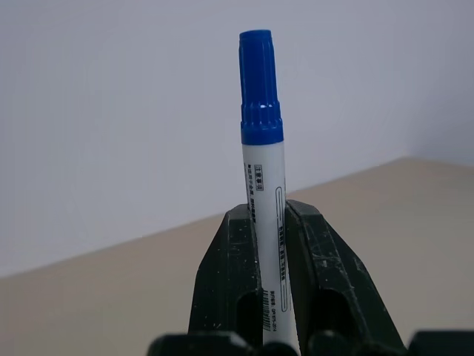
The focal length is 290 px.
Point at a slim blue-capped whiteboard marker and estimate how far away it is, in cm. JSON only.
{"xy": [262, 124], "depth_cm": 8.5}
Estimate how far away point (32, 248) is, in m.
0.521
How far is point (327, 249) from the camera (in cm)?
6.8
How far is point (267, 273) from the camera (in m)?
0.096
